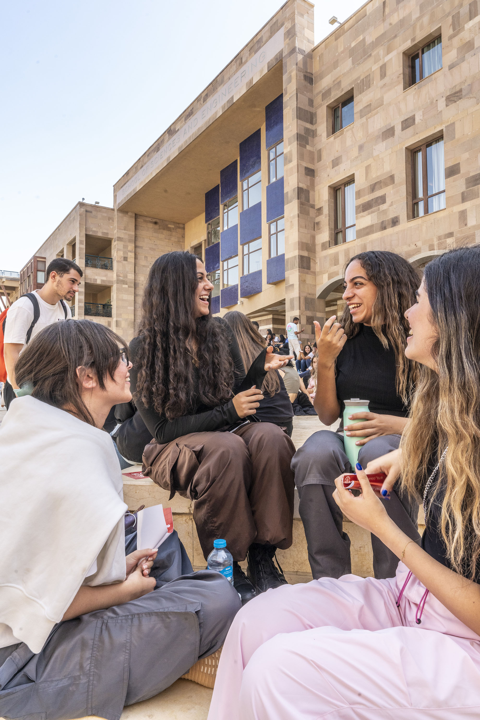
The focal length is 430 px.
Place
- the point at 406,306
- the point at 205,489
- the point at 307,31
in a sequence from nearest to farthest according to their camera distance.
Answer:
the point at 205,489
the point at 406,306
the point at 307,31

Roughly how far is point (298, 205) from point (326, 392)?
12.9 metres

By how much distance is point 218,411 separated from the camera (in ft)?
7.49

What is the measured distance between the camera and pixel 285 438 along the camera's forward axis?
2.18 meters

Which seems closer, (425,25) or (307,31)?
(425,25)

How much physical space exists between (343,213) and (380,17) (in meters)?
5.25

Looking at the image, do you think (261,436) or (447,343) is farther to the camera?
(261,436)

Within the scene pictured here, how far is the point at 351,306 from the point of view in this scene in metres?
2.48

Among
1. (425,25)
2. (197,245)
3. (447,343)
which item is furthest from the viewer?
(197,245)

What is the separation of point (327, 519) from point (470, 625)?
0.93 m

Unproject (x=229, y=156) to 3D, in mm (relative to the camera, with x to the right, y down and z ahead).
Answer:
(-488, -9291, 19688)

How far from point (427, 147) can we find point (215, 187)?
12629mm

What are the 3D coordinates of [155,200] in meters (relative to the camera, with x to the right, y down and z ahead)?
(-4.71, -8.83, 23.88)

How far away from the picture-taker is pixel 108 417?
318cm

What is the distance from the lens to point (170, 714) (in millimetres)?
1300

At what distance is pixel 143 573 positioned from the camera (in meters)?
1.54

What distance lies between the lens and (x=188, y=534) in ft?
8.45

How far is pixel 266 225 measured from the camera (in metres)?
17.0

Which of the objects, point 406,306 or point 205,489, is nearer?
point 205,489

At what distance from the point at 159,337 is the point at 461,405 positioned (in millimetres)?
1705

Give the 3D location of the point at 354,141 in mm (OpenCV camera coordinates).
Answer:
(3448, -6595, 13008)

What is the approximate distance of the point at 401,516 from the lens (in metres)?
1.80

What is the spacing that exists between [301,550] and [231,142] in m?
19.4
